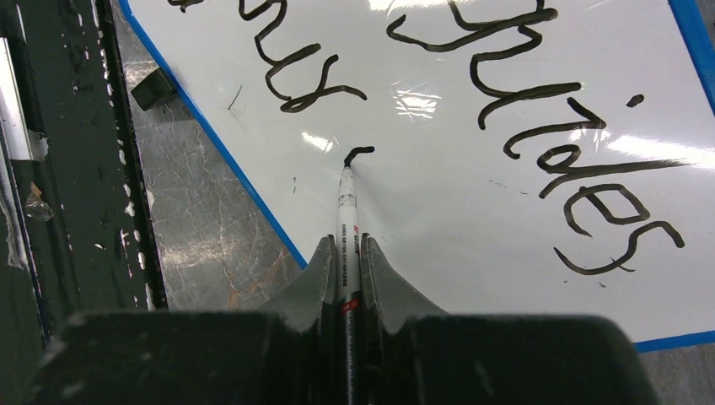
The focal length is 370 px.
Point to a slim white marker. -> [346, 210]
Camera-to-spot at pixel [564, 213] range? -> around 161 mm
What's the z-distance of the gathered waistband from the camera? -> I don't see the gathered waistband anywhere in the frame.
